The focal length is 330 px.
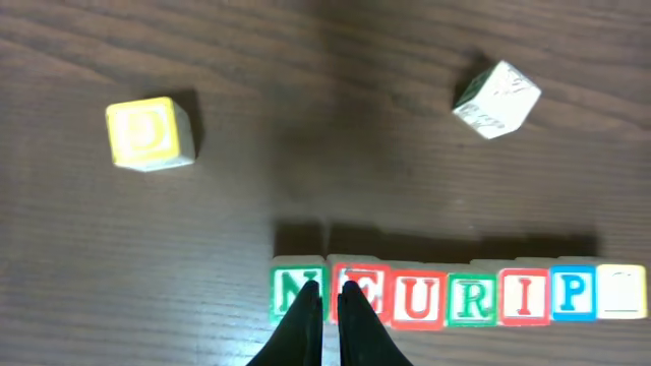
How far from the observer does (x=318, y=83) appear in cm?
20.3

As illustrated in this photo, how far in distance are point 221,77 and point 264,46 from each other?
0.108ft

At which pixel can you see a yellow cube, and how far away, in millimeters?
(152,132), 160 millimeters

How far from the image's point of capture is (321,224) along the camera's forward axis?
0.649 feet

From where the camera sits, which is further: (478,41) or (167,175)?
(478,41)

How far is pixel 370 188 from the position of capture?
7.99 inches

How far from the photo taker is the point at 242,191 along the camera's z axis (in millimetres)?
193

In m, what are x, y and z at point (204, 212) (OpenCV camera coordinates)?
(-0.071, 0.017, 0.190)

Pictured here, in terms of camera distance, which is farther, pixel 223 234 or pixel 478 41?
pixel 478 41

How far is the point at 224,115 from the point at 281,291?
106mm

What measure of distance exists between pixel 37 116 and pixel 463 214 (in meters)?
0.26

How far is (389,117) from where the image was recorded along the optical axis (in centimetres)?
20.7

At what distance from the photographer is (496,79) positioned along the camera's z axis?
18.5cm

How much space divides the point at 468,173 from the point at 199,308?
182 millimetres

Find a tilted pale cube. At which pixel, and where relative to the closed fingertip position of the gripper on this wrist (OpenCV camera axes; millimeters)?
(495,99), offset (95, -81, 89)

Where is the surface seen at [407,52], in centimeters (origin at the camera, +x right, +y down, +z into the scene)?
(5.1, -8.4, 21.2)

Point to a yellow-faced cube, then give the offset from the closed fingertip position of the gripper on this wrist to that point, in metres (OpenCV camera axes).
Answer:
[623,293], offset (0.168, 0.029, 0.090)

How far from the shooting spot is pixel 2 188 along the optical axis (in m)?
0.18

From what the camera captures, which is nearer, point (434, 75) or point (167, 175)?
point (167, 175)

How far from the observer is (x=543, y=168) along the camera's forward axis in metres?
0.22
